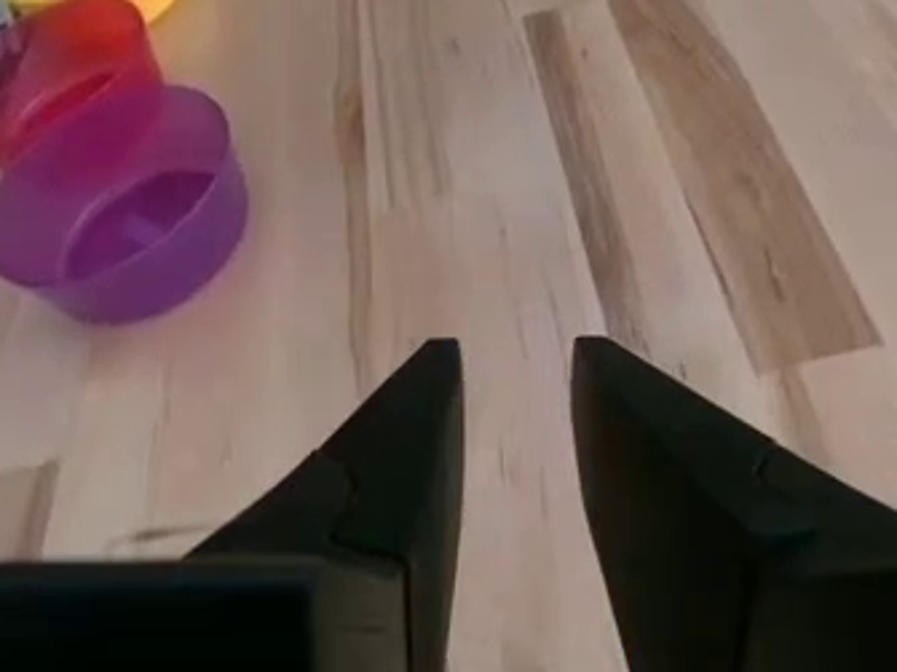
- Is the purple bowl at pixel x=116, y=215 left or right of the robot hand?
[A] right
[B] left
- [B]
- how far do I still have to push forward to be even with the purple bowl at pixel x=116, y=215
[A] 151 mm
[B] 314 mm
[C] 650 mm
- [B]
